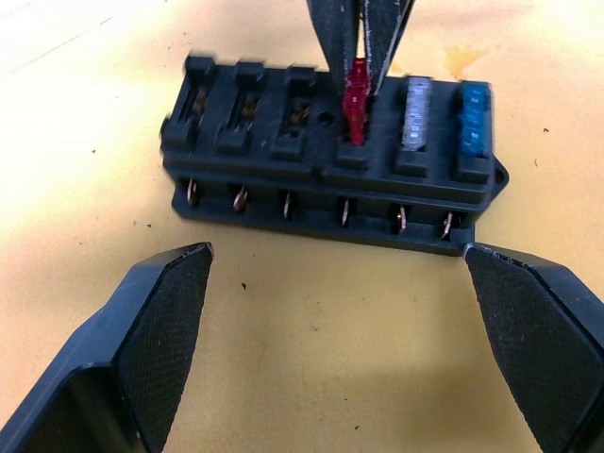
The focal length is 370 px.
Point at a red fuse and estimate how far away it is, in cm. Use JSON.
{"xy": [357, 92], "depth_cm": 9.6}
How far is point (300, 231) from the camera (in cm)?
11.5
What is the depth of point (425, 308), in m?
0.107
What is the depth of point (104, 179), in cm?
13.8
